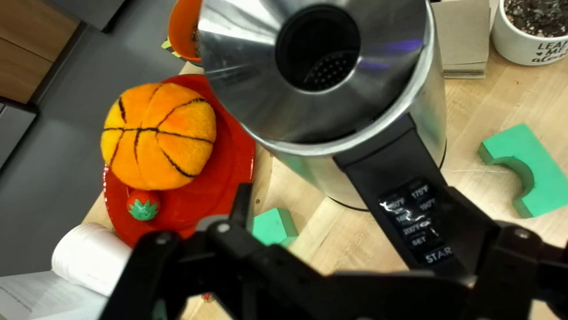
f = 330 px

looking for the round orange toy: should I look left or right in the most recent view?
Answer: left
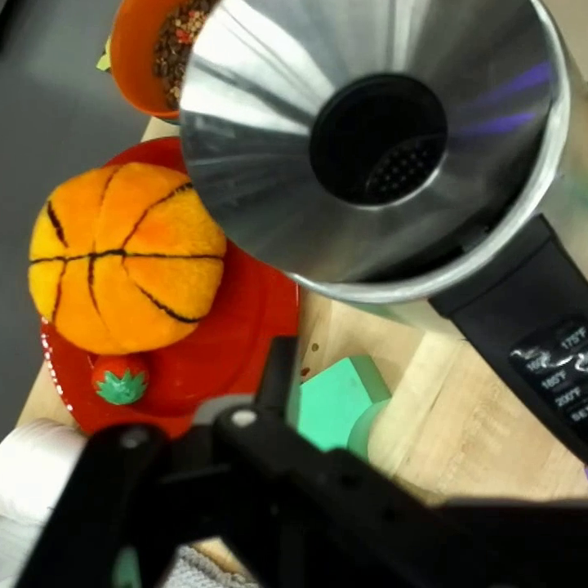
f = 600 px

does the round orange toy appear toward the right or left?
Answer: left
